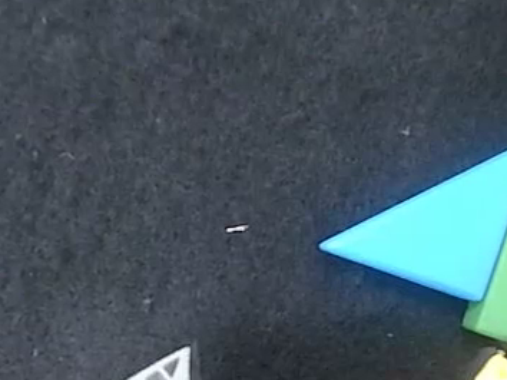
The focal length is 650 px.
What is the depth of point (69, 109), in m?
0.13
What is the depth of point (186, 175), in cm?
13.3
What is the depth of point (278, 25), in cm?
13.2
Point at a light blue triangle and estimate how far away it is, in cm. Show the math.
Pixel: (441, 228)
Endpoints: (425, 191), (478, 299)
Span in the image = sqrt((478 - 425)**2 + (299 - 191)**2) = 120 px
True span ~ 2.4 cm
Depth = focal length * true span / span in the image = 650 * 2.4 / 120 = 13.0 cm
